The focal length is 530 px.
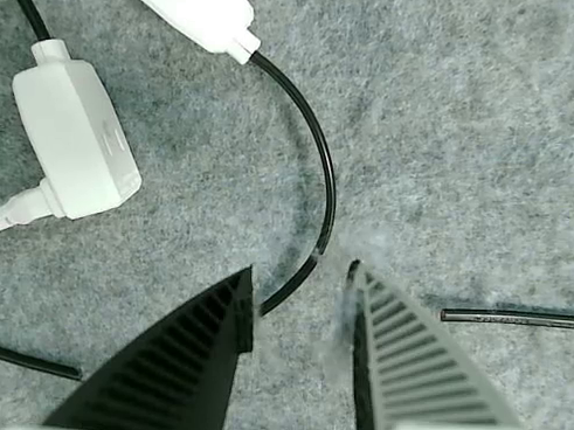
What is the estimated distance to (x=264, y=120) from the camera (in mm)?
182

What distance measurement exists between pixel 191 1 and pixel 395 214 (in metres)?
0.099

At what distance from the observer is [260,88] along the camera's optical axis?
17.8 centimetres

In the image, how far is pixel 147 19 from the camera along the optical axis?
0.570 feet

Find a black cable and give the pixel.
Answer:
[329,179]

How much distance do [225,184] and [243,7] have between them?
0.207 ft

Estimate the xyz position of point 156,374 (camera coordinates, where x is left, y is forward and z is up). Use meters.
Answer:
(0.024, 0.095, -0.029)

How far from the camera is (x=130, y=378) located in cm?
9.3

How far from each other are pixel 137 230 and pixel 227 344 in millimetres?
99

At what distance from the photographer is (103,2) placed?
6.81 inches

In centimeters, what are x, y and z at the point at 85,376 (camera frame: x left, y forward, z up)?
(8.5, 22.3, -6.8)

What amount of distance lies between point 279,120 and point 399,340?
10.0 centimetres

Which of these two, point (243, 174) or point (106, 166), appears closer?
point (106, 166)

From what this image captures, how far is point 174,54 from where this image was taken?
0.580 ft

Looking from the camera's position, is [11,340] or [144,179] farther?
[11,340]

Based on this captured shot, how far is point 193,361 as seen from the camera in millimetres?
100

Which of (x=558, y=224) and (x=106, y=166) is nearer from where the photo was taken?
(x=106, y=166)

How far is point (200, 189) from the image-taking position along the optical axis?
192mm
